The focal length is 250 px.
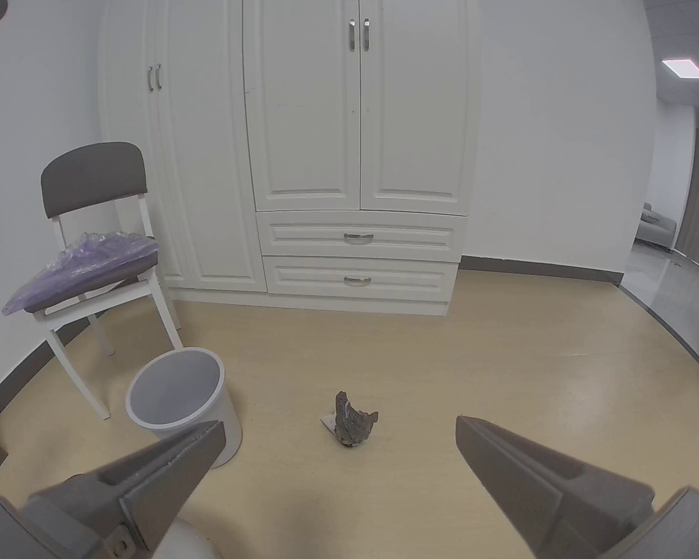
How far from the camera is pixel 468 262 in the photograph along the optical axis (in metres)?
1.536

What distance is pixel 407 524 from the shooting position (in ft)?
1.244

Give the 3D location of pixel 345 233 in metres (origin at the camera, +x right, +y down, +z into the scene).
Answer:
(-0.012, -0.172, 0.936)

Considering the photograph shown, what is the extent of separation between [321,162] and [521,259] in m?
1.409

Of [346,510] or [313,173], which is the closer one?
[346,510]

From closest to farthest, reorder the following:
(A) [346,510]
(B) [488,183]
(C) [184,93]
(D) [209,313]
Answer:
1. (A) [346,510]
2. (C) [184,93]
3. (D) [209,313]
4. (B) [488,183]

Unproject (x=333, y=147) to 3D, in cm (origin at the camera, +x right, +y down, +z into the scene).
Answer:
(-5.2, -44.9, 81.1)

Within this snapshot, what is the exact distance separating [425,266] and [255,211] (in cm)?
69.3

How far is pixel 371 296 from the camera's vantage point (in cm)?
105.8

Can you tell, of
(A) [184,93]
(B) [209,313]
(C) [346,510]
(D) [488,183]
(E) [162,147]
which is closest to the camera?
(C) [346,510]

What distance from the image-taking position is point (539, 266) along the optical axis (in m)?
1.482

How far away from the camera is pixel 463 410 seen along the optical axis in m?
0.648

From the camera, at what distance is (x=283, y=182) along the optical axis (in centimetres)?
87.5

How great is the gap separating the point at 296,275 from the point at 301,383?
1.516ft

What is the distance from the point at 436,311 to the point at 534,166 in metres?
1.076

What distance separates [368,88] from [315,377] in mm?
952

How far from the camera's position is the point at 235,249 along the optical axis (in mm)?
1008

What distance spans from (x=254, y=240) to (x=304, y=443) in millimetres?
768

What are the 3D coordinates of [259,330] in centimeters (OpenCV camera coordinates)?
(-36.6, 20.8, 97.8)

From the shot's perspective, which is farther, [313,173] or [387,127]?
[313,173]

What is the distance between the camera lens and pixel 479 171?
129.6 centimetres

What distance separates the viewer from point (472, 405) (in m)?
0.659

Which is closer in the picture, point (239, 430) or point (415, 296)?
point (239, 430)
